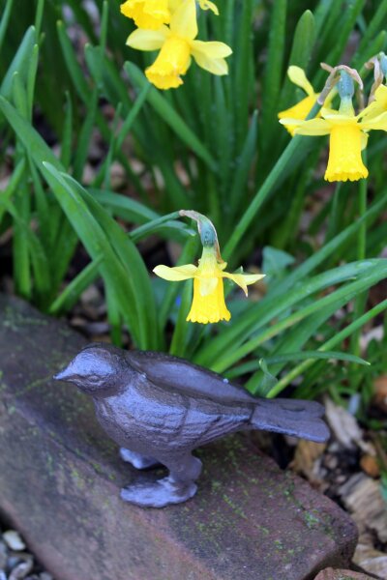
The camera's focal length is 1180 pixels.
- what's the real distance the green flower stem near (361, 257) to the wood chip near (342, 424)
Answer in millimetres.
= 128
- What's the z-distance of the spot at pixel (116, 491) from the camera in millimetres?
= 571
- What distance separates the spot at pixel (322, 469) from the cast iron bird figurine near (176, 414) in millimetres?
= 185
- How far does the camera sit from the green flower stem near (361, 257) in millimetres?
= 606
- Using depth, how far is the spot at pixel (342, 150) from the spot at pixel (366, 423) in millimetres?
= 236
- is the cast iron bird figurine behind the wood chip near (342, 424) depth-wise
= No.
